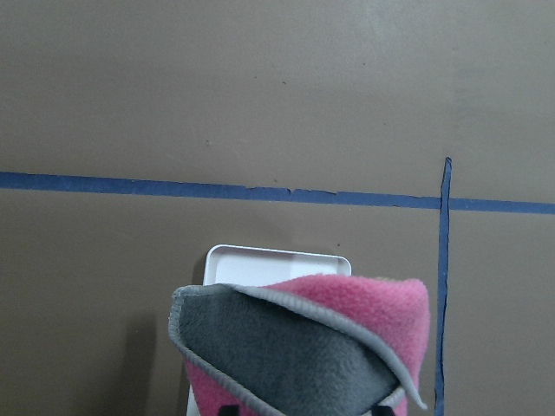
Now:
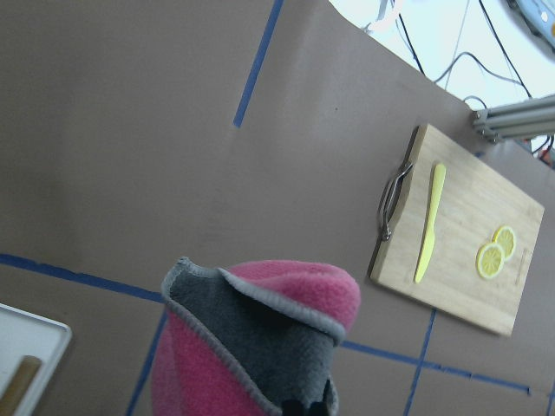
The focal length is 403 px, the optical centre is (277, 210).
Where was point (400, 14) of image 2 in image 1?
out of view
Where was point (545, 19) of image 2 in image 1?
out of view
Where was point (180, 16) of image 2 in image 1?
out of view
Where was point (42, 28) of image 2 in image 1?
out of view
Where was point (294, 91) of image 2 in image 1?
out of view
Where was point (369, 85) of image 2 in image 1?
out of view
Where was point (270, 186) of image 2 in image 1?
[510, 29]
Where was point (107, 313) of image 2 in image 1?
[379, 234]
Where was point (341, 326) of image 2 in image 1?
moved
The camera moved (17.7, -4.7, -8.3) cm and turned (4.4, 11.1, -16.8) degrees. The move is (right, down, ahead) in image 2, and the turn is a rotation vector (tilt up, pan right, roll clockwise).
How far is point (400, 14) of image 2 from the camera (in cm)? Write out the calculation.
In image 1: out of view, so can't triangulate
Estimated depth ~ 70.7 cm
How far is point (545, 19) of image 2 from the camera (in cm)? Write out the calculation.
In image 1: out of view, so can't triangulate
Estimated depth ~ 86.6 cm
